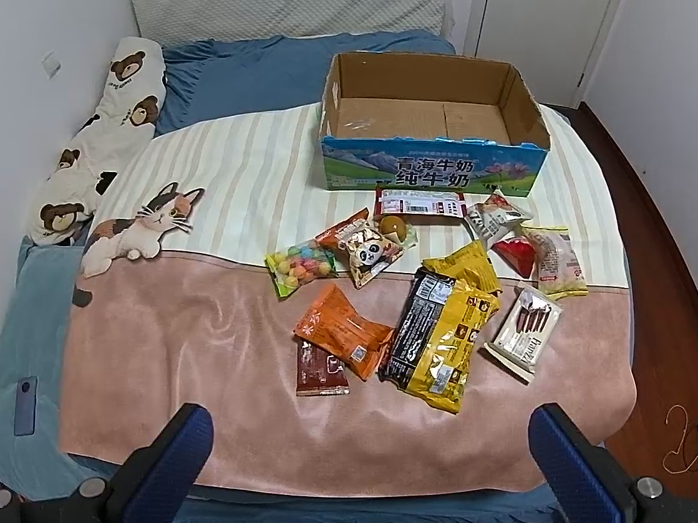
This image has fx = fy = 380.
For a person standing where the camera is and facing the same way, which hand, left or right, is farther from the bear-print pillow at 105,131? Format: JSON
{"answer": "right"}
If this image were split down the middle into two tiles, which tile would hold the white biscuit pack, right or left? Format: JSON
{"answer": "right"}
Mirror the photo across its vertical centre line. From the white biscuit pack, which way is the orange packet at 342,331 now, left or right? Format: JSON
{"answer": "right"}
